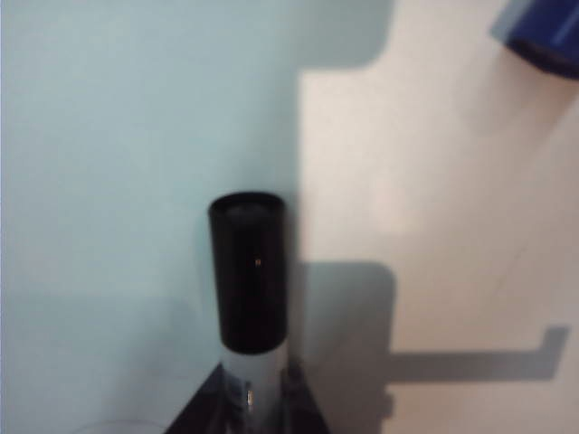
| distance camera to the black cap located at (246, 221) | 3in. |
